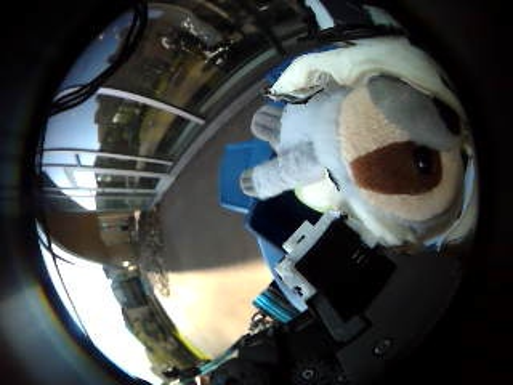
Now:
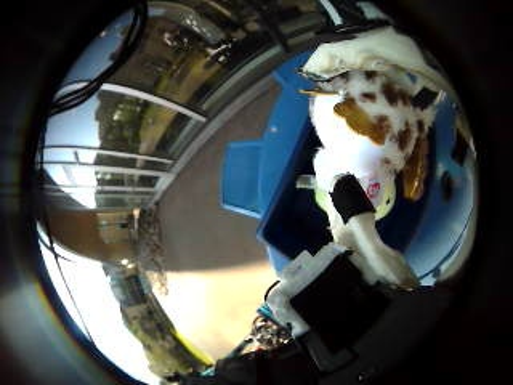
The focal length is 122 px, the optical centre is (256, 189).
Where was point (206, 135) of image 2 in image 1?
[205, 136]
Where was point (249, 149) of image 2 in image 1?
[246, 150]
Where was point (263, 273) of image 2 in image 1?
[262, 271]
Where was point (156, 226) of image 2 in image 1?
[156, 228]
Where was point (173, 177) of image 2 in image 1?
[174, 178]
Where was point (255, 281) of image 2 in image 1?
[254, 279]
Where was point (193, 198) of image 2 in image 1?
[193, 198]
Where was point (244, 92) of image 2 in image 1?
[241, 94]
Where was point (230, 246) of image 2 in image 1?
[229, 245]
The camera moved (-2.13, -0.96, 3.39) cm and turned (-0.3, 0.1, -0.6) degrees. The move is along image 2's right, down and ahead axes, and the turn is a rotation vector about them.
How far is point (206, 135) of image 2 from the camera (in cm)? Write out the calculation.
In image 1: (205, 136)
Lens distortion: too large to triangulate
Depth: about 154.1 cm
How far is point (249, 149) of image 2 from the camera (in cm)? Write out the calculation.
In image 1: (246, 150)
Lens distortion: small
Without the rotation = (246, 150) rotated by (0.3, -0.1, 0.6) degrees = (246, 149)
Shift in x = 246 - 249 = -3 px, too small to triangulate
Depth: about 74.7 cm
